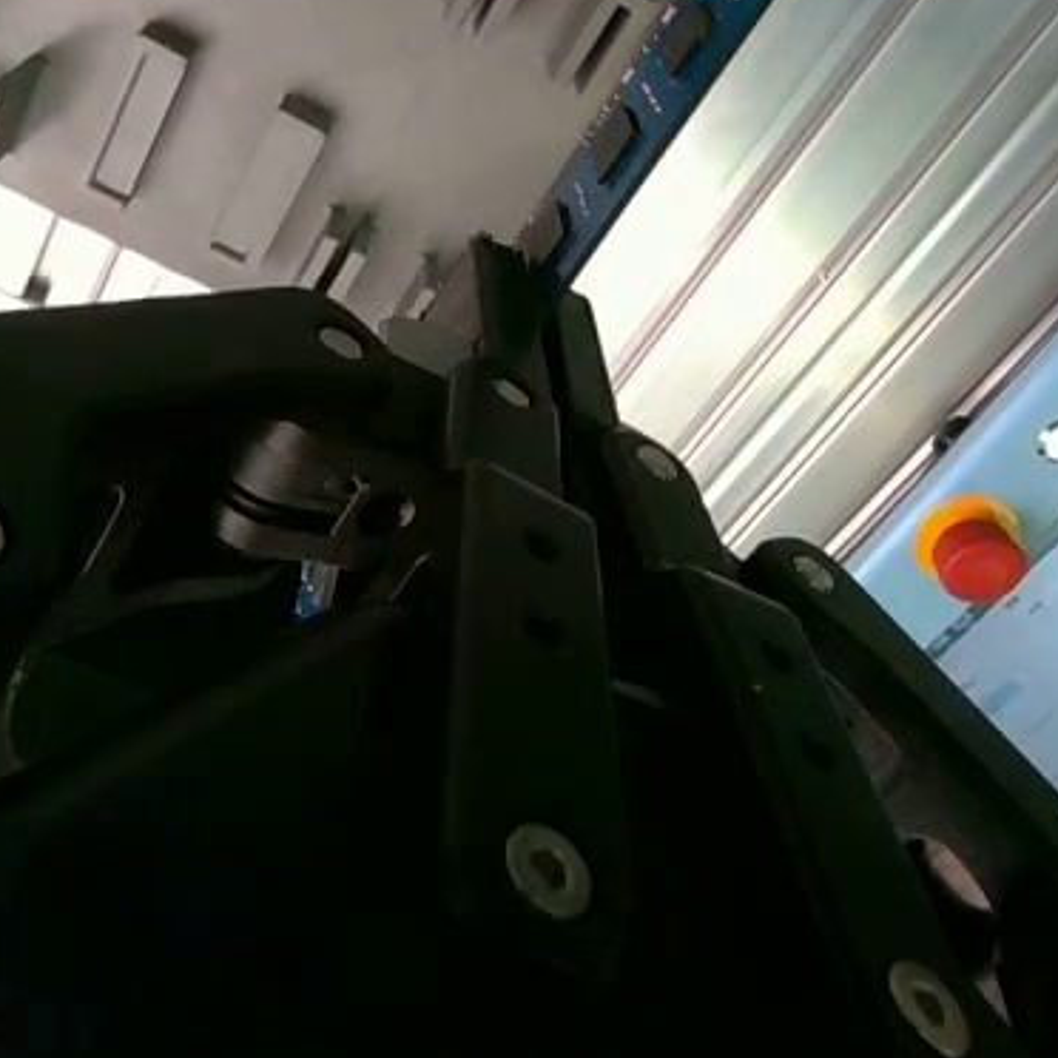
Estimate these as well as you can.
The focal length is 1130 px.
[INFO] grip width for the red button: 3 cm
